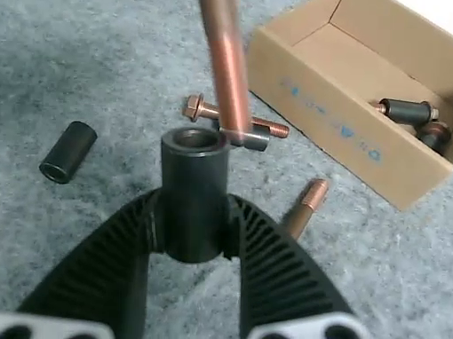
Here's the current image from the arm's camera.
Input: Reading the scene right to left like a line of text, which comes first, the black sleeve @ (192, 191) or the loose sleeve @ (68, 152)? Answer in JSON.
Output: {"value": "the black sleeve"}
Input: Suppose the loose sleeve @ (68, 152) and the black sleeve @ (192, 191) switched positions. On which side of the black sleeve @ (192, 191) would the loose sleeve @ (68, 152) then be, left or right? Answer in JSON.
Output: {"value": "right"}
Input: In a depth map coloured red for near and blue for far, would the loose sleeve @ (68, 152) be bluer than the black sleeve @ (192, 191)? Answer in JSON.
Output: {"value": "yes"}
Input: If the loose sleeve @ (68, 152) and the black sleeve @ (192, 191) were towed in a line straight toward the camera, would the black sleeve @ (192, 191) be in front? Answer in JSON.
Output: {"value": "yes"}
